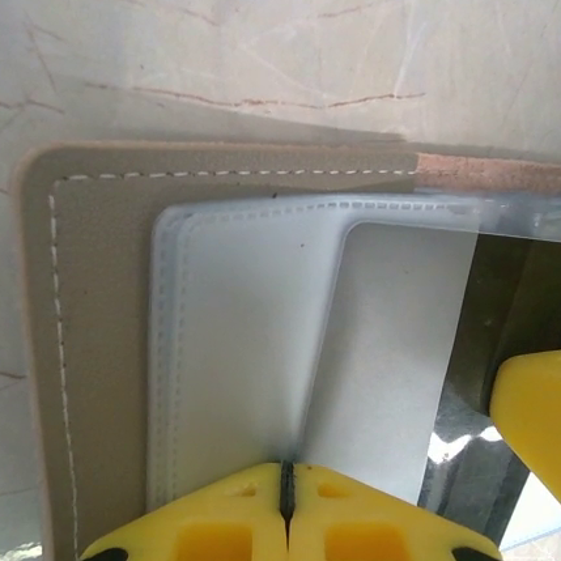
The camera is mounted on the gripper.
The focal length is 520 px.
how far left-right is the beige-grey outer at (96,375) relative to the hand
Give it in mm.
left by 27

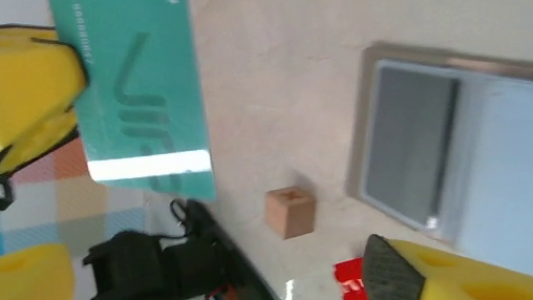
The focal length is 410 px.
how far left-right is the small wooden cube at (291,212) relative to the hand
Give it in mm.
right by 59

